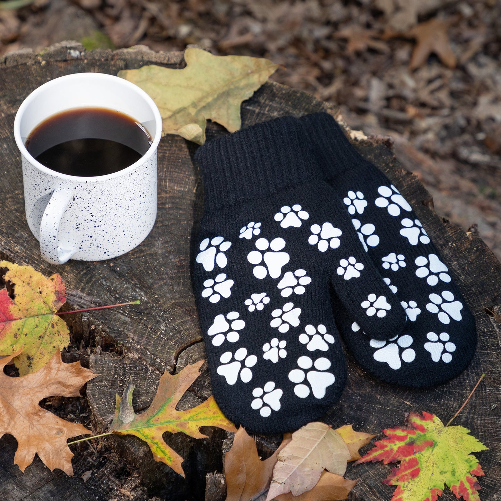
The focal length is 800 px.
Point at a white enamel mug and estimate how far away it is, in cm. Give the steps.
Pixel: (89, 198)
Opposite edges: (87, 73), (89, 259)
Span in the image = √((89 - 87)² + (259 - 73)²) = 186 px
Real span ≈ 11.0 cm
Distance from the camera = focal length · real span / span in the image = 800 · 11.0 / 186 = 47.3 cm
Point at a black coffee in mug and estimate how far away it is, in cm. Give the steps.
Pixel: (88, 141)
Opposite edges: (25, 144), (150, 139)
Span in the image = √((150 - 25)² + (144 - 139)²) = 125 px
Real span ≈ 7.6 cm
Distance from the camera = focal length · real span / span in the image = 800 · 7.6 / 125 = 48.6 cm
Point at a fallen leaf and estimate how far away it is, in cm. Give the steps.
Pixel: (201, 91)
Opposite edges: (118, 75), (277, 66)
Span in the image = √((277 - 118)² + (75 - 66)²) = 159 px
Real span ≈ 11.3 cm
Distance from the camera = focal length · real span / span in the image = 800 · 11.3 / 159 = 56.9 cm
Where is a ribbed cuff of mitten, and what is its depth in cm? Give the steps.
Pixel: (255, 163)
Opposite edges: (204, 180), (307, 145)
Span in the image = √((307 - 204)² + (180 - 145)²) = 109 px
Real span ≈ 7.2 cm
Distance from the camera = focal length · real span / span in the image = 800 · 7.2 / 109 = 52.8 cm
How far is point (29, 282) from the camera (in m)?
0.479
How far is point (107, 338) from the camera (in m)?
0.484
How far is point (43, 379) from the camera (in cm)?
45.4
